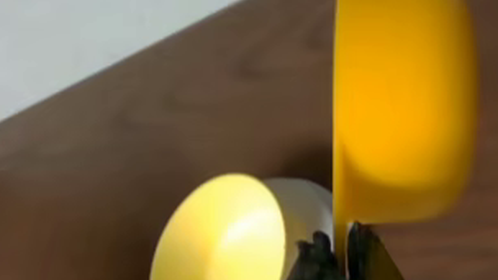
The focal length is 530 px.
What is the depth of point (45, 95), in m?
0.796
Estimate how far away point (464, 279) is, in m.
0.341
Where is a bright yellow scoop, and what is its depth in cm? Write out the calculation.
Position in the image: (407, 63)
Edges: (334, 106), (475, 107)
Apparent size = sqrt((475 - 334)**2 + (107 - 106)**2) = 141 px
Real size ~ 2.8 cm
Depth = focal length * real size / apparent size = 530 * 2.8 / 141 = 10.5 cm
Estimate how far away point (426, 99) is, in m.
0.101
